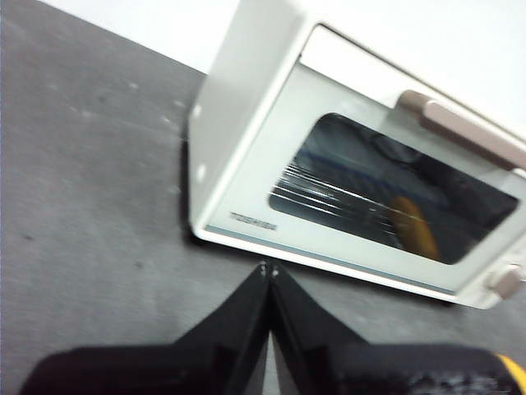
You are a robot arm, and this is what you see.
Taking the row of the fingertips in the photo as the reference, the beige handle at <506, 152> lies above it.
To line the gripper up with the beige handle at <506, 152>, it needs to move 16.5 cm right.
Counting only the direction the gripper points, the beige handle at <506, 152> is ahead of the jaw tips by 15.3 cm.
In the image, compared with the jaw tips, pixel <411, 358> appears lower.
